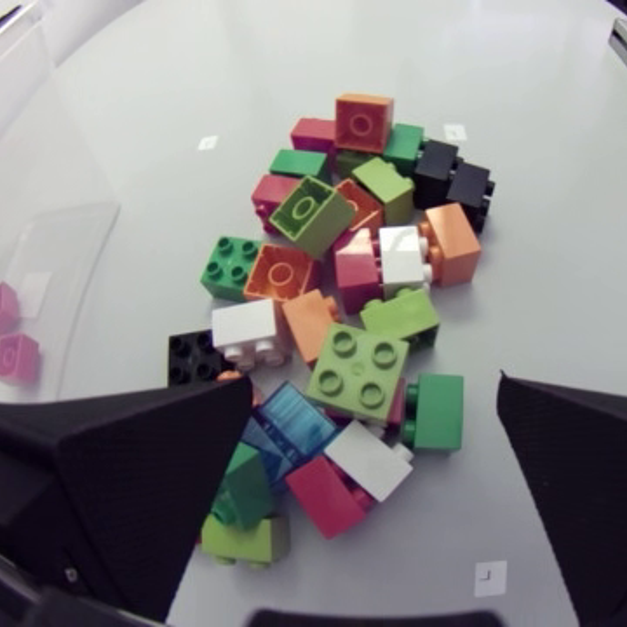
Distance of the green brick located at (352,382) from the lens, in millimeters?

142mm or so.

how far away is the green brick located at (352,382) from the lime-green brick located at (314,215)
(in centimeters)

Around 8.0cm, point to point.

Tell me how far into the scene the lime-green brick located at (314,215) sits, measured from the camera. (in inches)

Roughly 7.1in.

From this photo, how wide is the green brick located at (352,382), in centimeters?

Just about 3.0cm.

